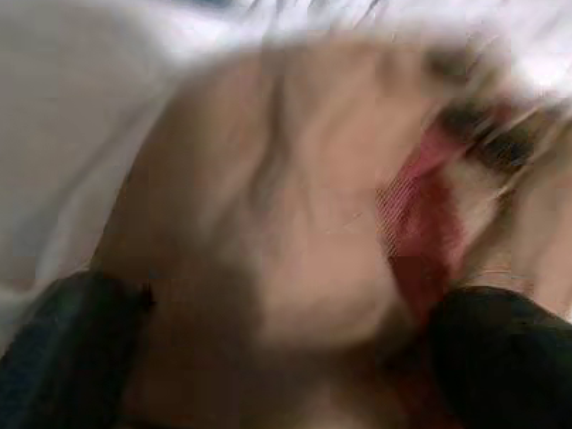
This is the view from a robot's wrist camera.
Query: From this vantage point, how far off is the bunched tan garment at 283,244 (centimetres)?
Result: around 10.3 centimetres
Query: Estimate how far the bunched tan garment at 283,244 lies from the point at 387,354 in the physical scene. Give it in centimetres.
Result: around 2.6 centimetres
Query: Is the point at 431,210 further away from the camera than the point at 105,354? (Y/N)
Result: Y
